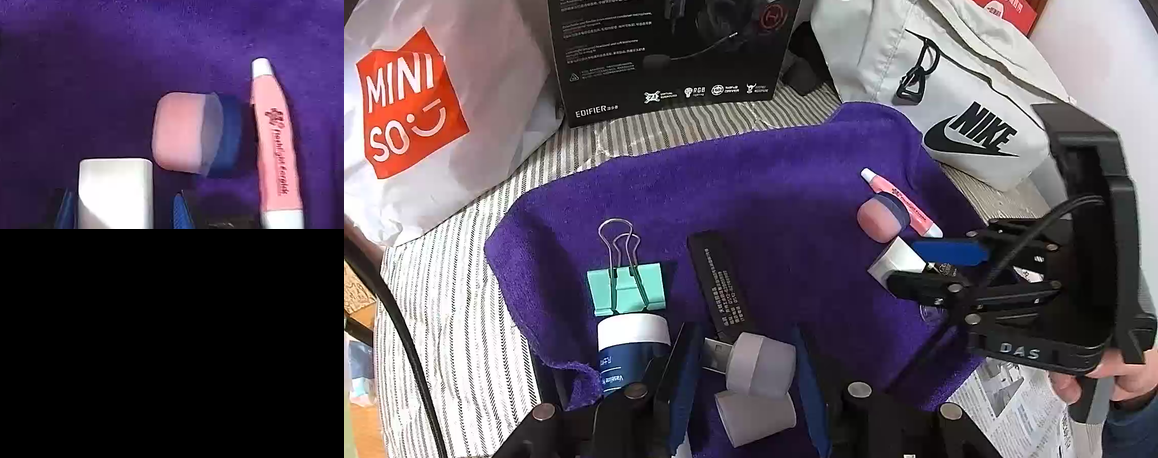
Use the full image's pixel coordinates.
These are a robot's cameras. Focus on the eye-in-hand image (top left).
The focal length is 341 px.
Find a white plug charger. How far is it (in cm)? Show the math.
Position in the image: (115, 198)
Opposite edges: (78, 199), (153, 199)
Apparent size = 153 - 78 = 75 px
Physical size ~ 2.6 cm
Depth = focal length * physical size / apparent size = 341 * 2.6 / 75 = 11.8 cm
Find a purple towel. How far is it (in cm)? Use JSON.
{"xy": [94, 25], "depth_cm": 18.5}
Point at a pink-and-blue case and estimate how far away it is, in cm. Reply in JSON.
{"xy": [194, 139], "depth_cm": 12.9}
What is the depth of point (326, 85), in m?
0.15
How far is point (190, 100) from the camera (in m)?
0.14
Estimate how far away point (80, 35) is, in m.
0.18
